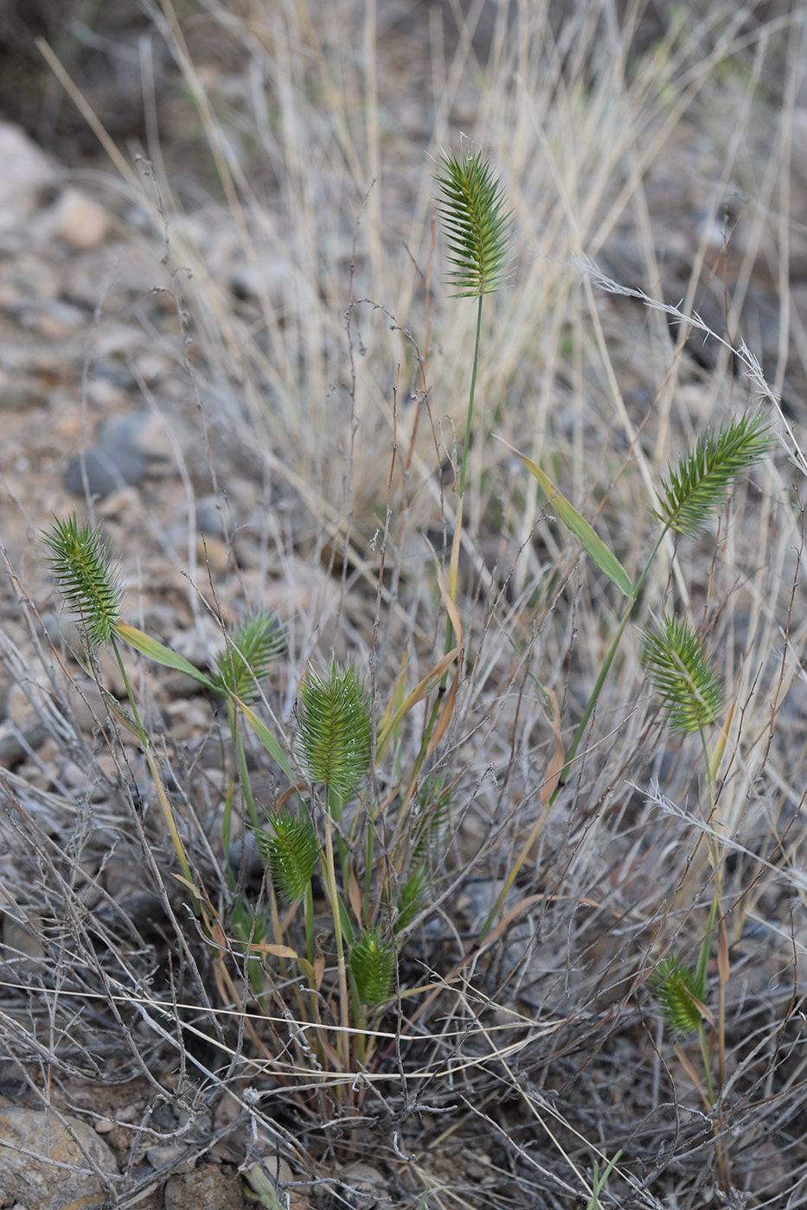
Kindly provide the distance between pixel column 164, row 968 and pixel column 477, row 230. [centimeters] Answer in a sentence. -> Between pixel column 164, row 968 and pixel column 477, row 230, the distance is 13.0 centimeters.
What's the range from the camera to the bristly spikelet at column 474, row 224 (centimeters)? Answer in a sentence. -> Measured from the camera, the bristly spikelet at column 474, row 224 is 19.1 centimeters away.
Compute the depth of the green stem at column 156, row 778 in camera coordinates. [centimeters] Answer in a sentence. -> From where the picture was taken, the green stem at column 156, row 778 is about 20.5 centimeters away.
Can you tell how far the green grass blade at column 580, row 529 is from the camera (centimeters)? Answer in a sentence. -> The distance from the camera to the green grass blade at column 580, row 529 is 20.8 centimeters.
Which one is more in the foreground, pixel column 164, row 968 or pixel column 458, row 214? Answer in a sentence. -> Between pixel column 164, row 968 and pixel column 458, row 214, the one more in the foreground is pixel column 458, row 214.
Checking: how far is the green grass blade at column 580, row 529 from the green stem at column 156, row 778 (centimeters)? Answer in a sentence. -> Taking depth into account, the green grass blade at column 580, row 529 and the green stem at column 156, row 778 are 6.9 centimeters apart.
